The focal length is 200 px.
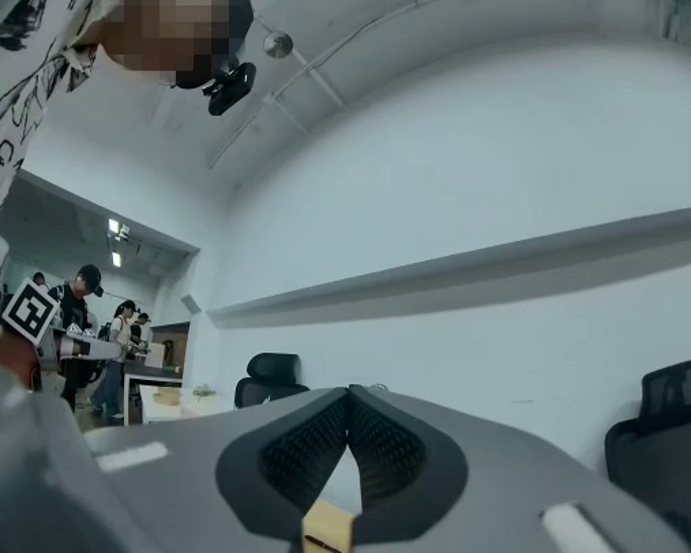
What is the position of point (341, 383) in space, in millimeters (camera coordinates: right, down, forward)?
(-20, 490, 874)

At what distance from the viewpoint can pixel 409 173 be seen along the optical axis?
0.855 metres

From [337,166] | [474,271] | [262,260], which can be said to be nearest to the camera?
[474,271]

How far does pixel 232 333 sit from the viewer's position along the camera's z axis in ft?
5.238

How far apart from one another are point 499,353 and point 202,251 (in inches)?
97.07

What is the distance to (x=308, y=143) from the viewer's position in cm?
157.9

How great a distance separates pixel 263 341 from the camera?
4.277ft

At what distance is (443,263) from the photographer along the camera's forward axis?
0.690m

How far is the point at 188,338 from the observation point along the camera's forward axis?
1783 millimetres

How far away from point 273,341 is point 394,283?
854mm

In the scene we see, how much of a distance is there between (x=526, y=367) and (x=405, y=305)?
1.638 ft

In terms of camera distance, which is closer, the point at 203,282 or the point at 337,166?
the point at 337,166

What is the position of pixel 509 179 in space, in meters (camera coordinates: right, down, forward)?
(0.580, -0.355, 0.584)

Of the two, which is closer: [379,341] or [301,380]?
[379,341]

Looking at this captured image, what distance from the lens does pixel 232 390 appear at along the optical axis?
4.480ft

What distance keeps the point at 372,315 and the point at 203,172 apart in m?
2.547

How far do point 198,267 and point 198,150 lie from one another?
4.844 ft

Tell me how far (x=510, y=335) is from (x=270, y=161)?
7.937 feet

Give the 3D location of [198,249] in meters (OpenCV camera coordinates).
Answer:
(-1.573, -0.298, 1.940)

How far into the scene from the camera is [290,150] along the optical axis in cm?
174.9

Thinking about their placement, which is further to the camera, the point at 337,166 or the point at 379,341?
the point at 337,166

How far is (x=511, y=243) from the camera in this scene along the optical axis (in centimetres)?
53.5

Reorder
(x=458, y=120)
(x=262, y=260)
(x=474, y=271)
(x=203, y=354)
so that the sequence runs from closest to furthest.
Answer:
(x=474, y=271)
(x=458, y=120)
(x=262, y=260)
(x=203, y=354)
